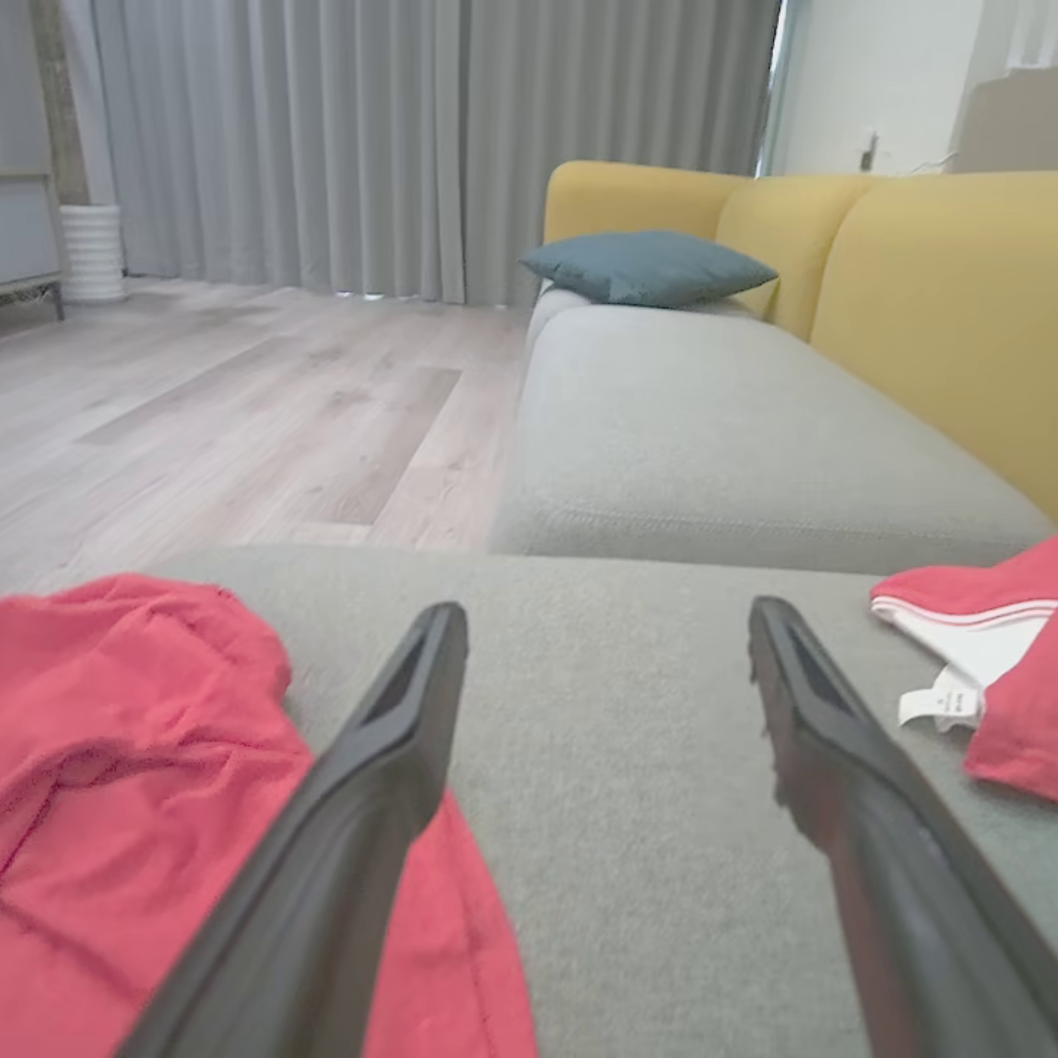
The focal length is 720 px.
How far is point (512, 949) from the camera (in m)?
0.218
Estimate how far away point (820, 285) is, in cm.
158.1
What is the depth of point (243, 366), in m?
2.171
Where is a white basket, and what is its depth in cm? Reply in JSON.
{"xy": [90, 222], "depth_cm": 266.1}
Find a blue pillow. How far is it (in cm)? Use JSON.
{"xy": [664, 269], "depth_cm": 163.4}
